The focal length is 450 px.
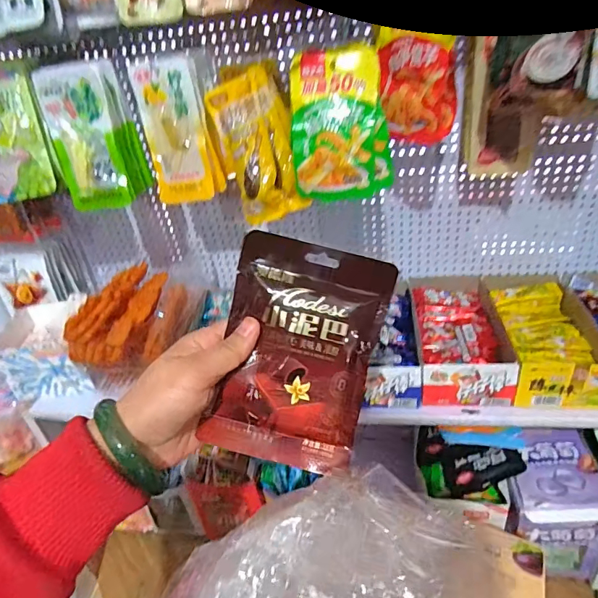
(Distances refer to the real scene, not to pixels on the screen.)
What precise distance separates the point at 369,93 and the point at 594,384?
0.45 m

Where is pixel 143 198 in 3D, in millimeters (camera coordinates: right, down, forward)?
(-284, -183, 820)

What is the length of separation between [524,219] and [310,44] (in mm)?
436

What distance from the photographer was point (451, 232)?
0.77m

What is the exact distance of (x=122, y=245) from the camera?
0.86 metres

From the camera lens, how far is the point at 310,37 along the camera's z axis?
0.63 metres

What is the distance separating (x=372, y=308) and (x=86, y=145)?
0.47m

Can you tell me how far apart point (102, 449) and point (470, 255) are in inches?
26.97

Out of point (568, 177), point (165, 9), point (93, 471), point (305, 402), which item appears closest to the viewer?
point (93, 471)

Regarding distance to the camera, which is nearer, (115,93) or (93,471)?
(93,471)

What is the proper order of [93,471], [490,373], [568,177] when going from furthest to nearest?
[568,177]
[490,373]
[93,471]

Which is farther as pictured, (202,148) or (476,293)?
(476,293)

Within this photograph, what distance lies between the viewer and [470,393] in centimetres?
59.8

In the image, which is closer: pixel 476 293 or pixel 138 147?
pixel 138 147

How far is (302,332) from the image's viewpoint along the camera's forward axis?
0.32 meters

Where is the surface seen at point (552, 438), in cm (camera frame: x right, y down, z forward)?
(38.2, 21.0, 67.4)

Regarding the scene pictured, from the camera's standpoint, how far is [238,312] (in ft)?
1.07

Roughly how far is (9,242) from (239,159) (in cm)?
46.2

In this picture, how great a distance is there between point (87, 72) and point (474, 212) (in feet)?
1.96

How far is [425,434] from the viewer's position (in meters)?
0.71

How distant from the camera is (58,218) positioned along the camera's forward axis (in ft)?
2.61

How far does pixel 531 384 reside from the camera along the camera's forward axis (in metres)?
0.58

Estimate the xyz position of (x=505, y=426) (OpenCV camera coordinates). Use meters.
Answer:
(0.283, 0.174, 0.615)
